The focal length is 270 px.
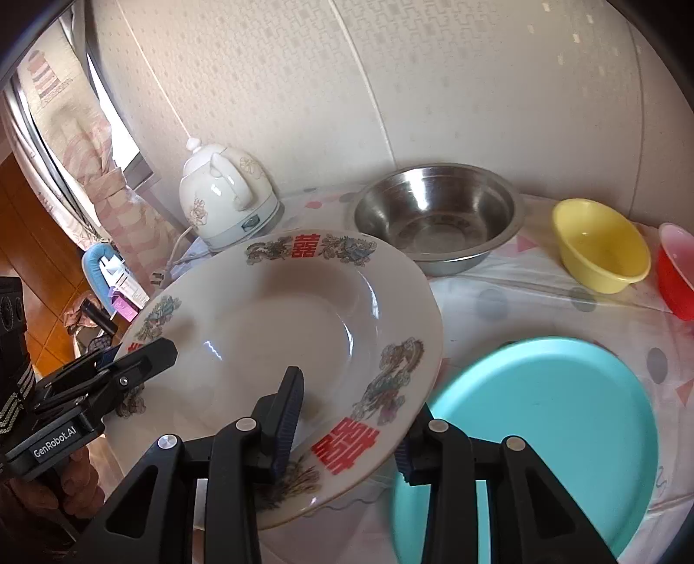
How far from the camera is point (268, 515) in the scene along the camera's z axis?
0.205 ft

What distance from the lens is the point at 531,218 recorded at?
23.7 centimetres

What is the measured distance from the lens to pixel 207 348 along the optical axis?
0.525 ft

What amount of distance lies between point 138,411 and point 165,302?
8.4 cm

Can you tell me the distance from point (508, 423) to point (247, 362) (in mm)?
169

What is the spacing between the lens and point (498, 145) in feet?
0.840

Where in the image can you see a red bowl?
[677,269]

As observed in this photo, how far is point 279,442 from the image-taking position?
0.233ft

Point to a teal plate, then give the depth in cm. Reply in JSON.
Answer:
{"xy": [542, 430], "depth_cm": 12.0}

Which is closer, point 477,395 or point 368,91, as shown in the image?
point 477,395

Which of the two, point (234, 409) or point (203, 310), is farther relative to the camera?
point (203, 310)

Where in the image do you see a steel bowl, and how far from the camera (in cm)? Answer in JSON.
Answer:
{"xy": [438, 221], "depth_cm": 27.8}

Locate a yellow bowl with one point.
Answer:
(601, 245)

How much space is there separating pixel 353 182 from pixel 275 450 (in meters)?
0.414

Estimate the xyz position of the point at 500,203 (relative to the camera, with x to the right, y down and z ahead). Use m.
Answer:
(0.154, -0.096, 0.212)

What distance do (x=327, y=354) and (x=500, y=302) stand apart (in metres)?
0.151

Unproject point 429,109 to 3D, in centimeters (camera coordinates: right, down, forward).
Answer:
(11.1, -24.5, 26.0)

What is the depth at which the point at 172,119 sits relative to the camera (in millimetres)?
382

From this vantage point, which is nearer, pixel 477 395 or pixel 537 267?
pixel 477 395

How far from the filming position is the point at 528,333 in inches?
6.57

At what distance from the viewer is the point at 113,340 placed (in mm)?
843
